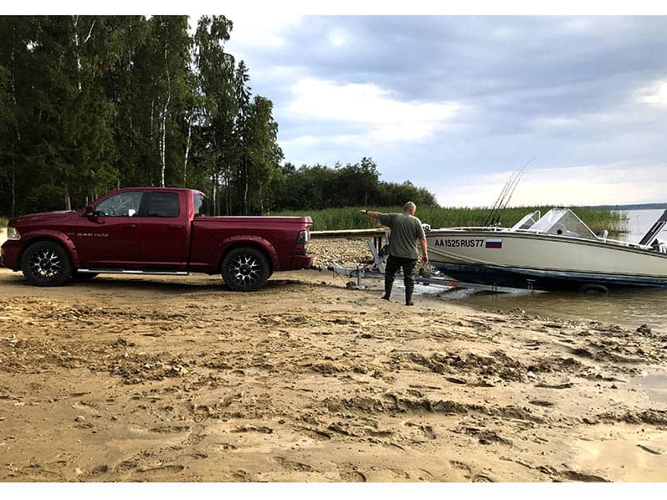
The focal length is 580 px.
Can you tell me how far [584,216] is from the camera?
21.0m

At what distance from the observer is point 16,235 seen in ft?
31.8

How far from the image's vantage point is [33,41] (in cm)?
2358

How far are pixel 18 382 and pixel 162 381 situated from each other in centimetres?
111

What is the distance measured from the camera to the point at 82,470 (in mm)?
3144

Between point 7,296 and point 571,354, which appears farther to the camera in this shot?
point 7,296

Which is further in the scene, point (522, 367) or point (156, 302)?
point (156, 302)

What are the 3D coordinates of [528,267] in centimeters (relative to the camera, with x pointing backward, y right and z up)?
(-1172, 398, -37)

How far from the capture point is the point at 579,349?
6314 mm

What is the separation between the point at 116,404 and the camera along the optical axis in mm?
4133

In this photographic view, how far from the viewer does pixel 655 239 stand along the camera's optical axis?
12957 mm

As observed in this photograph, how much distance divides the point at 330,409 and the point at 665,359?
4242mm

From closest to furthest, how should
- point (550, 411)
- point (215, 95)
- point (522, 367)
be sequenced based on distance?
1. point (550, 411)
2. point (522, 367)
3. point (215, 95)

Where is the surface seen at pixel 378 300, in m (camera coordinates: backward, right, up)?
(-9.18, 0.72, -0.81)

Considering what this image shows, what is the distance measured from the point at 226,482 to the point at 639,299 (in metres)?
10.8

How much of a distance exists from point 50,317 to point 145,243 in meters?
2.82

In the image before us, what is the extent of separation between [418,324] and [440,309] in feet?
6.88

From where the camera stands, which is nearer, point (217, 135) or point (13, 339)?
point (13, 339)

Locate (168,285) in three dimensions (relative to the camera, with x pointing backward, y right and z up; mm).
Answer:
(-10601, -3019, -652)

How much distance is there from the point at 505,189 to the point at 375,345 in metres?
7.19

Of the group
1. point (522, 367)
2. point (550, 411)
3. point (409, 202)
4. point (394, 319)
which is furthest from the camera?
point (409, 202)

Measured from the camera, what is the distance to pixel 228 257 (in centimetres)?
973

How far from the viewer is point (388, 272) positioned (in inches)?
378
